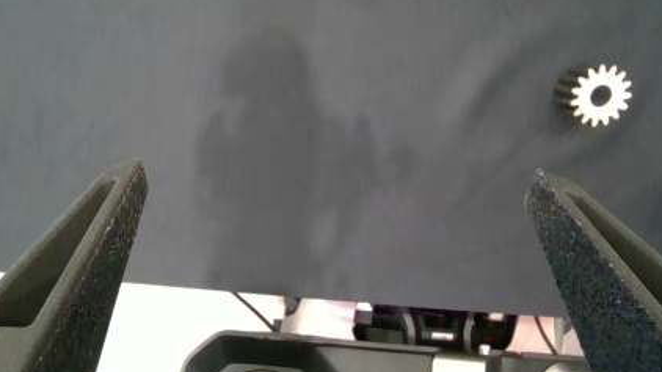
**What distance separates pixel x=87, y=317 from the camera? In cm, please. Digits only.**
8.5

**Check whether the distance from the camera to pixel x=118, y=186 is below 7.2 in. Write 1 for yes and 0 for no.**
1

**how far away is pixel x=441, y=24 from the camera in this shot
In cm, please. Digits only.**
36.3

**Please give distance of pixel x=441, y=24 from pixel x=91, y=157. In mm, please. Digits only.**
270

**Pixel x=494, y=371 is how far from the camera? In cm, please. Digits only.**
50.8

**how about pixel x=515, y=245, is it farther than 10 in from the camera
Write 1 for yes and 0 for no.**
1

